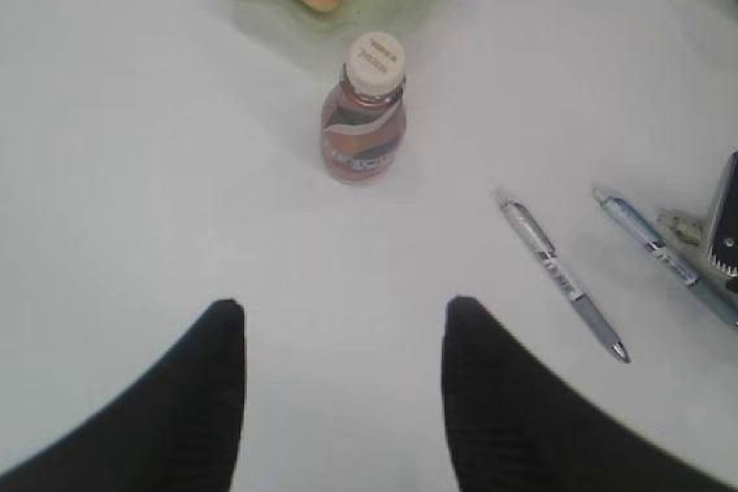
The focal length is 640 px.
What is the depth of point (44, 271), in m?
0.463
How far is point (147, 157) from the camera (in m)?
0.487
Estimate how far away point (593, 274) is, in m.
0.474
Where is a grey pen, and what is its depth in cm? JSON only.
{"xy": [519, 216], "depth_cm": 48.2}
